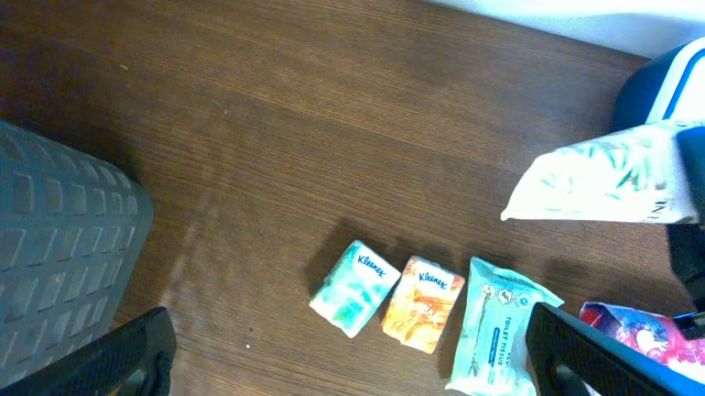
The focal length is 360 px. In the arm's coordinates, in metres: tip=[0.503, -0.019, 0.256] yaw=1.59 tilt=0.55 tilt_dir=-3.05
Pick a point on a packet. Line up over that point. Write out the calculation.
Packet: pixel (364, 276)
Going straight down, the gripper lands at: (364, 260)
Error right in the image ~ 0.000 m
Error up in the image ~ -0.015 m
Image right, in the arm's axes = (cos(yaw), sin(yaw)) = (cos(1.59), sin(1.59)) = (-0.019, 1.000)
Image up, in the arm's axes = (-sin(yaw), cos(yaw)) = (-1.000, -0.019)
Move = error right * image right + error up * image up = 0.000 * (-0.019, 1.000) + (-0.015) * (-1.000, -0.019) = (0.015, 0.000) m
Target = tip + move = (0.503, -0.019) + (0.015, 0.000) = (0.518, -0.019) m
Distance to move = sqrt(0.015**2 + 0.000**2) = 0.015 m
Lined up to begin with (within 0.02 m)? 0.015 < 0.02, so yes
